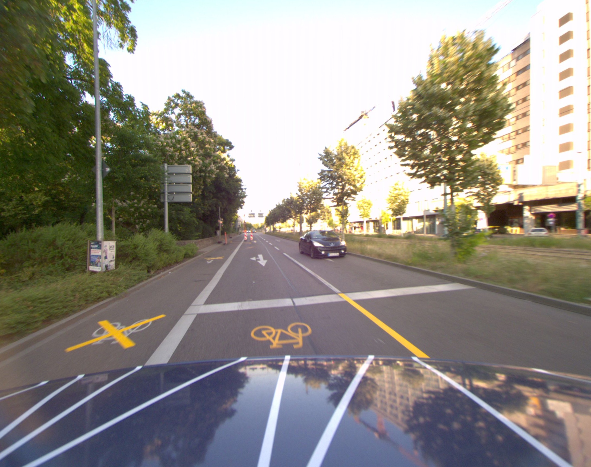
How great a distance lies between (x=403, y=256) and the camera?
11.2 metres

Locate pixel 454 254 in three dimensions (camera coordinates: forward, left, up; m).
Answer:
(8.15, -5.10, -0.68)

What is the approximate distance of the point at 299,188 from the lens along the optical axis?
91.9ft

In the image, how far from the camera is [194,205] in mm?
24777

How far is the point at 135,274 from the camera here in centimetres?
784

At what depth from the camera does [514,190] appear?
36.1 metres

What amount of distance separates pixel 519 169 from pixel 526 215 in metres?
17.3

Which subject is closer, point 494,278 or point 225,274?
point 494,278

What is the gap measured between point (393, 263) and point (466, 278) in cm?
283

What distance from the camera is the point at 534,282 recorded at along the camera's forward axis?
6139 millimetres

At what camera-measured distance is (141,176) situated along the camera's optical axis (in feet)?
38.4

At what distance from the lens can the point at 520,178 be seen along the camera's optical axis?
23772 millimetres

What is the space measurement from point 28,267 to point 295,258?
32.3 ft

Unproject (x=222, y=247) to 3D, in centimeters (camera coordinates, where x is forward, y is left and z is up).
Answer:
(2335, 696, -132)

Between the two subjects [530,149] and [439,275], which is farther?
[530,149]

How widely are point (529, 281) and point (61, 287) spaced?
10.7 metres

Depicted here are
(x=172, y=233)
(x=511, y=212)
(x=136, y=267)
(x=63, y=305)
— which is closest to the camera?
(x=63, y=305)

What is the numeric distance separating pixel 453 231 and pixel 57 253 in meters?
11.7

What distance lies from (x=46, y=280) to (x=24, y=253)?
1285 mm

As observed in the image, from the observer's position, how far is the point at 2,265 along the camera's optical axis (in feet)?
20.3

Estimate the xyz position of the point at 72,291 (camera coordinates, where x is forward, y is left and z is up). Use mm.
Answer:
(5233, 4861, -1266)

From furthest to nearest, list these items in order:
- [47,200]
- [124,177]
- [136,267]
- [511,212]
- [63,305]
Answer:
[511,212] → [47,200] → [124,177] → [136,267] → [63,305]
